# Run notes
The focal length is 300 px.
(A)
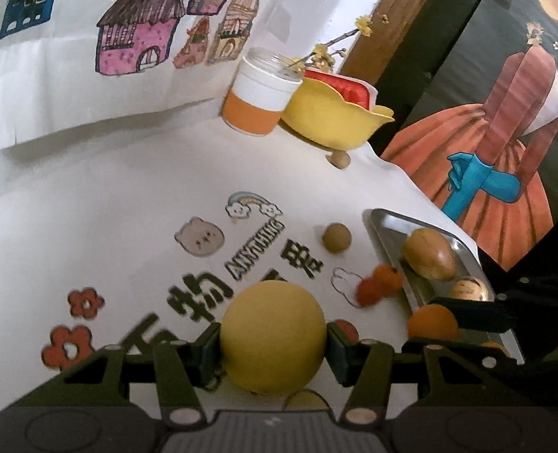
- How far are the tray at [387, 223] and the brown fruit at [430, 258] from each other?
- Just about 8.7 cm.
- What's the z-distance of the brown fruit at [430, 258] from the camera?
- Around 28.7 cm.
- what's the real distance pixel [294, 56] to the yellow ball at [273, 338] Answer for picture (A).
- I get 51.8 cm.
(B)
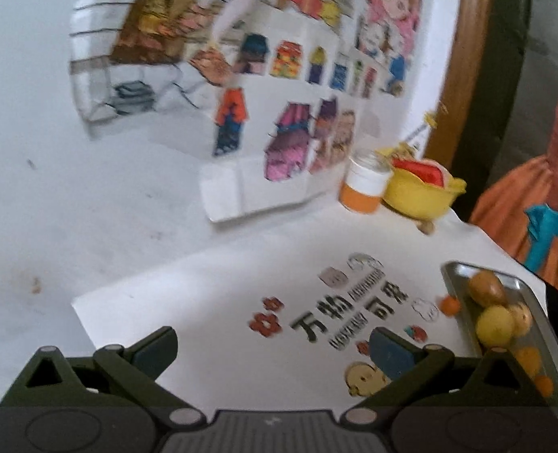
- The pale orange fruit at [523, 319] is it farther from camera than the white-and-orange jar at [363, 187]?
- Nope.
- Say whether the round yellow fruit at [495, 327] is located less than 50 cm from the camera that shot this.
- Yep.
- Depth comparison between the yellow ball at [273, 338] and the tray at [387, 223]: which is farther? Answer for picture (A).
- The tray lies farther out.
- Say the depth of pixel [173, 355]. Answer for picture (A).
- Approximately 8.5 cm.
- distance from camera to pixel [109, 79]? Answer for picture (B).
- Estimated at 19.5 cm.
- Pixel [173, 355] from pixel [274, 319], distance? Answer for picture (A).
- Around 4.7 cm.
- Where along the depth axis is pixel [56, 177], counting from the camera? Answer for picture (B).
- Approximately 20.0 cm.
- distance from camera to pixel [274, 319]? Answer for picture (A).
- The depth is 12.0 cm.
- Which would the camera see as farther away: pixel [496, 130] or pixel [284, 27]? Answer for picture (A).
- I think pixel [496, 130].
